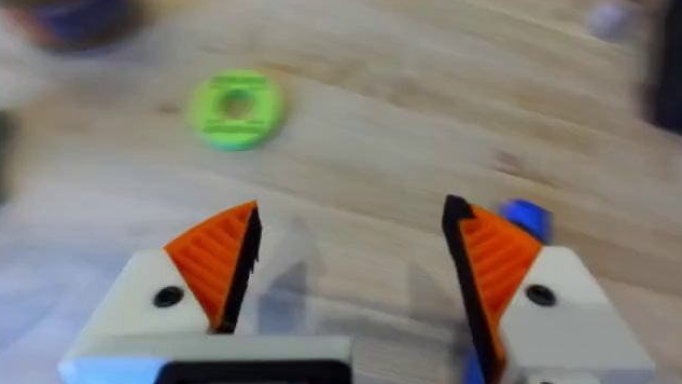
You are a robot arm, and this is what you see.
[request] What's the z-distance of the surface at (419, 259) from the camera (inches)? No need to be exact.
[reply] It's 16 in away.
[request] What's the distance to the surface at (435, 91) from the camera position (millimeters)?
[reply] The camera is 477 mm from the surface at (435, 91).
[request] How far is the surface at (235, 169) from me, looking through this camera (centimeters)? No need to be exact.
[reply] That's 42 cm.
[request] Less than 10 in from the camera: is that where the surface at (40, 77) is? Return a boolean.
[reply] false
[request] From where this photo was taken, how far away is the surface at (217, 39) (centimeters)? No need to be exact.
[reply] The depth is 47 cm.
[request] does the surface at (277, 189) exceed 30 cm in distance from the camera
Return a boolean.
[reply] true
